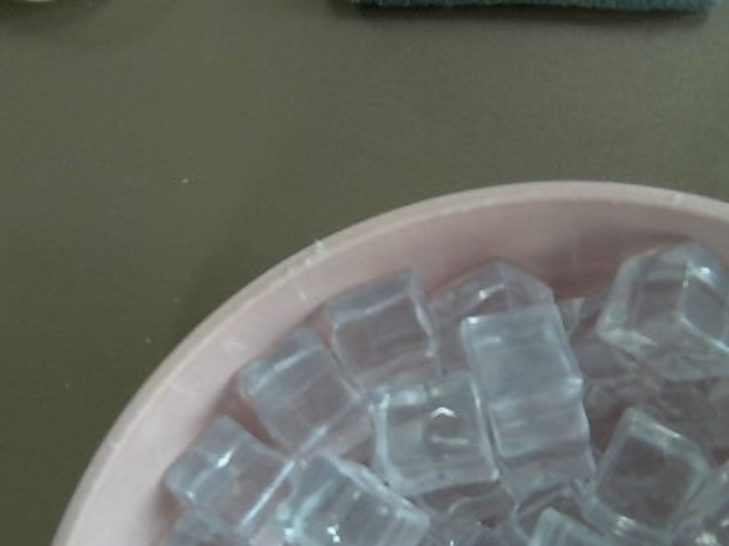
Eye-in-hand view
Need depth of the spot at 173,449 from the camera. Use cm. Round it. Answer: Approx. 16 cm.
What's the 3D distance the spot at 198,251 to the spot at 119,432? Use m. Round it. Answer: Approx. 0.12 m.
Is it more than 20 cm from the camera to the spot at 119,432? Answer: No.
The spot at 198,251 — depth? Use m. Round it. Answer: Approx. 0.25 m.
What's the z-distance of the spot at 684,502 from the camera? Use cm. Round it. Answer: Approx. 16 cm.
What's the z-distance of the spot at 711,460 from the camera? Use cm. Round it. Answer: Approx. 16 cm.
